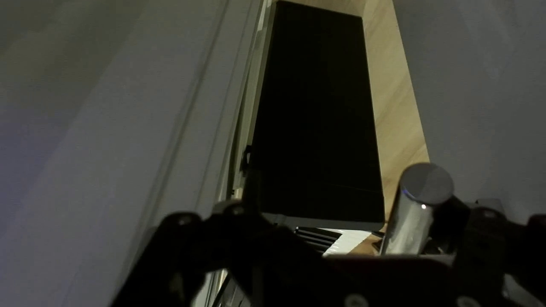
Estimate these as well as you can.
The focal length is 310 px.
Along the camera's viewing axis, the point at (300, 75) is 0.80 m out.
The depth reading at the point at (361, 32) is 0.96 m.
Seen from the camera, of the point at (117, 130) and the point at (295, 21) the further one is the point at (295, 21).
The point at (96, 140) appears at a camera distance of 0.28 m.
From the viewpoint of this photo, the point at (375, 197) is 0.62 m away.
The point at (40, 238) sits 0.23 m from the camera.
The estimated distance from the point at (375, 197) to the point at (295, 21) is 0.59 m.
